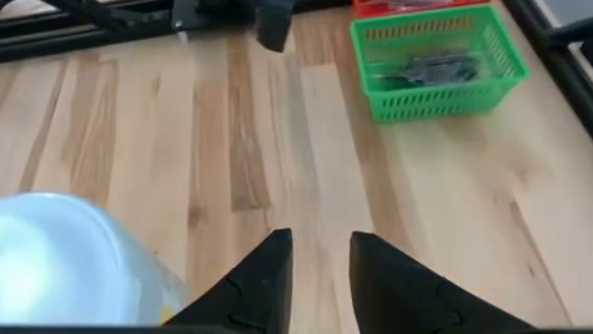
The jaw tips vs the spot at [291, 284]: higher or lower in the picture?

higher

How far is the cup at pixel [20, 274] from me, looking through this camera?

5.9 inches

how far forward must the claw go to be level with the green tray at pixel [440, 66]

12.2 inches

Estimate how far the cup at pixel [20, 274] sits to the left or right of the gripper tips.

left 4.3 inches

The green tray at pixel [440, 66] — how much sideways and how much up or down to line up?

right 5.6 inches / up 0.6 inches

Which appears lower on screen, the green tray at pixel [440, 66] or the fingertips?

the fingertips

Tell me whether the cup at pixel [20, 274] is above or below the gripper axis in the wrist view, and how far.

down 1.3 inches

